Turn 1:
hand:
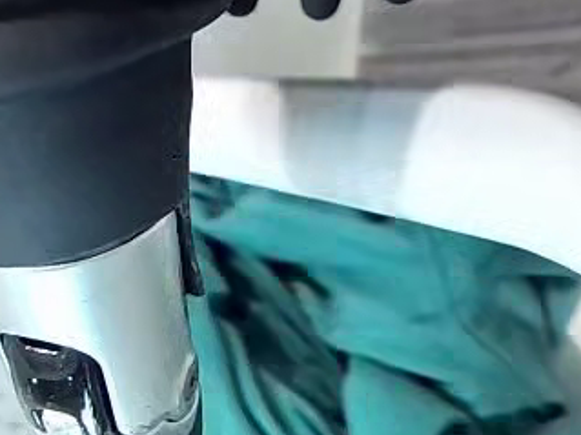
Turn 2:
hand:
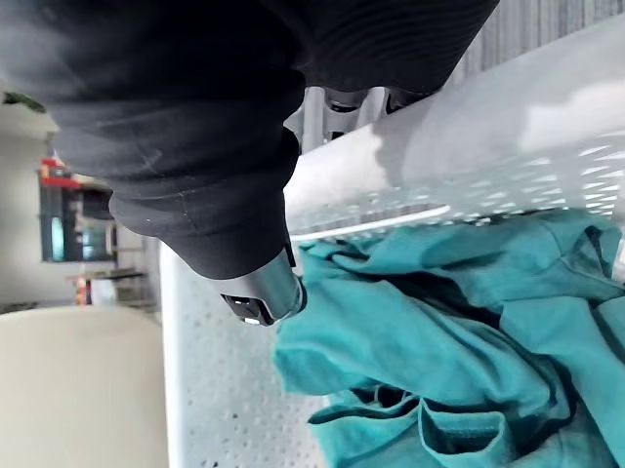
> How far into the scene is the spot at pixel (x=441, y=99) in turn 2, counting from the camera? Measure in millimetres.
83
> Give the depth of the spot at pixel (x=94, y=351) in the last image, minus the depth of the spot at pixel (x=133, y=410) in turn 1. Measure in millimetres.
200
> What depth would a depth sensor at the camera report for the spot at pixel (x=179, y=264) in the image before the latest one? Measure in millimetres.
81
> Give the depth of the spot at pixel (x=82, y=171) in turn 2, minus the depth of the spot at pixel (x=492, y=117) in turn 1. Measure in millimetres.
-71
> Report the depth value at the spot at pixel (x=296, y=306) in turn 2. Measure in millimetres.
94
